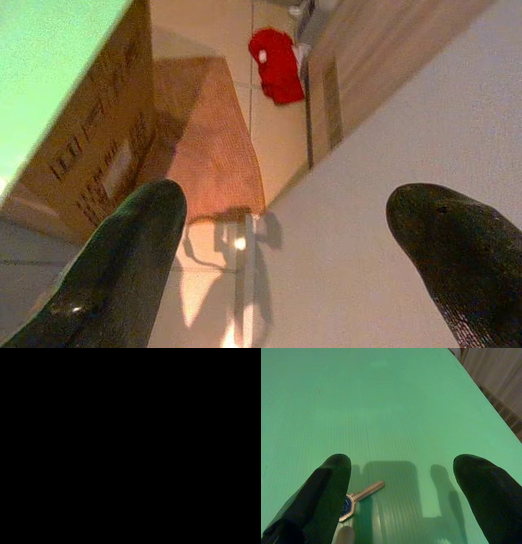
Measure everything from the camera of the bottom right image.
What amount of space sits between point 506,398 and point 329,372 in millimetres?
634

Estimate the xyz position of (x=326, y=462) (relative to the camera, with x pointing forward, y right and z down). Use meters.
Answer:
(0.087, -0.035, 0.009)

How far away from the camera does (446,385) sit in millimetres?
208

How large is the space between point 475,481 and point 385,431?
0.102 m

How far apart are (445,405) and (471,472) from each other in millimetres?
121

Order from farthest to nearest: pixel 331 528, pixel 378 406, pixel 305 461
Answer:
pixel 378 406 > pixel 305 461 > pixel 331 528

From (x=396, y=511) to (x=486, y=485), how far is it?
72mm

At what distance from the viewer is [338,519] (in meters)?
0.080

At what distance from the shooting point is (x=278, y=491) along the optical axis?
130 mm

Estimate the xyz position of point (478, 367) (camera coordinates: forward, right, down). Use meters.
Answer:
(0.656, 0.340, -0.309)

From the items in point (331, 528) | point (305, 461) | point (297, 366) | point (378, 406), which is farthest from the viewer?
point (297, 366)

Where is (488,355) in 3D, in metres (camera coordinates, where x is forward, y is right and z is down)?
(0.601, 0.347, -0.327)

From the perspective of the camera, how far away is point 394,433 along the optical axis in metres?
0.164

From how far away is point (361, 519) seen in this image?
4.73 inches

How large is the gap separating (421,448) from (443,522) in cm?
6.3

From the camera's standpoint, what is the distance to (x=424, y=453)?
15.1 cm

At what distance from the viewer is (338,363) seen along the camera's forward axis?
232 mm

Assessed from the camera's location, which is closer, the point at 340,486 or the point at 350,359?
the point at 340,486

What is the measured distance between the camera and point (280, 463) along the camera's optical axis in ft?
0.471

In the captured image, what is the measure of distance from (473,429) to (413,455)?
0.231ft

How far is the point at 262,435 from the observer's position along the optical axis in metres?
0.160

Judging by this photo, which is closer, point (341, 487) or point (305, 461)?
point (341, 487)

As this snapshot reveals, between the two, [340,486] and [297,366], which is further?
[297,366]
